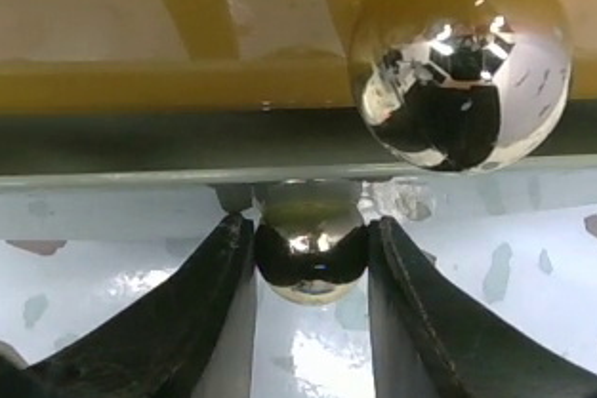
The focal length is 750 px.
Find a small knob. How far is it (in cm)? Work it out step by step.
Pixel: (462, 39)
Edge pixels: (349, 63), (569, 63)
Apparent size = 569 − 349 = 220 px
True size ≈ 2.2 cm
Depth = focal length × true size / apparent size = 750 × 2.2 / 220 = 7.5 cm
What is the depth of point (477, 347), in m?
0.084
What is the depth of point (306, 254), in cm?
13.2
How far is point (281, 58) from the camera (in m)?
0.100
